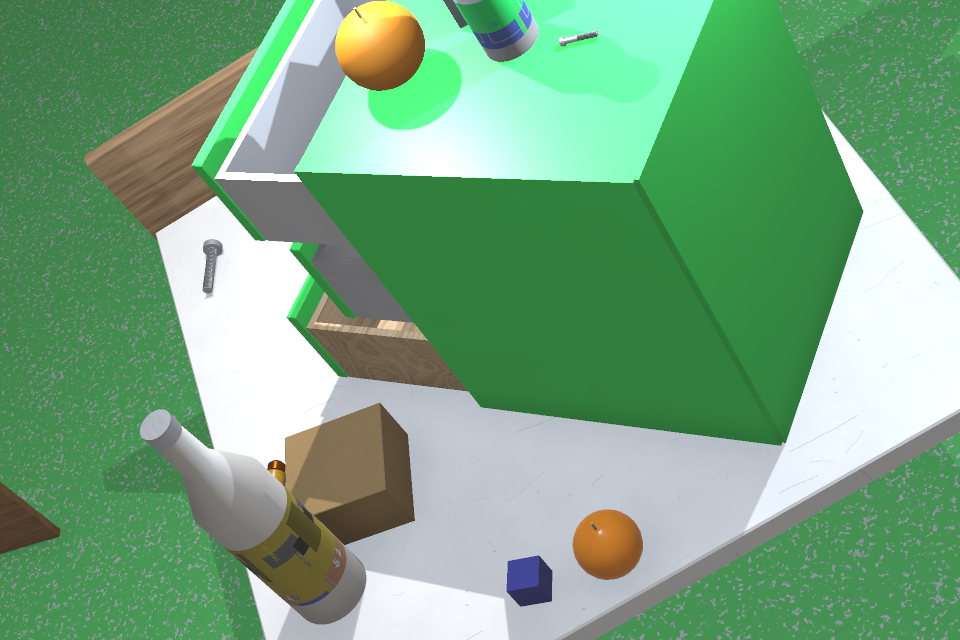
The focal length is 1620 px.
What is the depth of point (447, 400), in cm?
163.6
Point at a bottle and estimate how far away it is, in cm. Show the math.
Position in the image: (261, 524)
Endpoints: (220, 543), (279, 482)
Apparent size = √((279 - 220)² + (543 - 482)²) = 85 px
Actual size ≈ 7.3 cm
Depth = focal length × actual size / apparent size = 1620 × 7.3 / 85 = 139.1 cm
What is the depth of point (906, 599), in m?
2.05
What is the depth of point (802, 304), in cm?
144.1
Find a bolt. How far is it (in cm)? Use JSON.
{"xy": [577, 38], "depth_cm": 128.5}
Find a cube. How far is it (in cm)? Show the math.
Position in the image: (529, 581)
Endpoints: (525, 558), (533, 604)
Apparent size = √((533 - 525)² + (604 - 558)²) = 47 px
Actual size ≈ 4.1 cm
Depth = focal length × actual size / apparent size = 1620 × 4.1 / 47 = 141.3 cm
